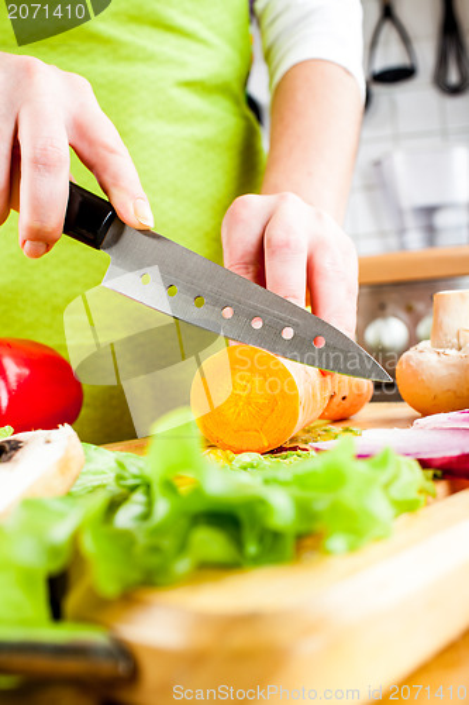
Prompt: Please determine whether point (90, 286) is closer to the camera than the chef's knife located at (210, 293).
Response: no

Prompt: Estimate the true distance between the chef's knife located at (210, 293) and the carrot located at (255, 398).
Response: roughly 0.070 m

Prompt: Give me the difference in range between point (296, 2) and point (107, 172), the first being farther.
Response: roughly 0.209 m

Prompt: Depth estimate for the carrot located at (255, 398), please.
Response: roughly 0.582 m

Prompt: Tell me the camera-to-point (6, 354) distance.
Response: roughly 0.644 m

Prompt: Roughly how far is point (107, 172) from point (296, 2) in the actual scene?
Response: roughly 0.286 m

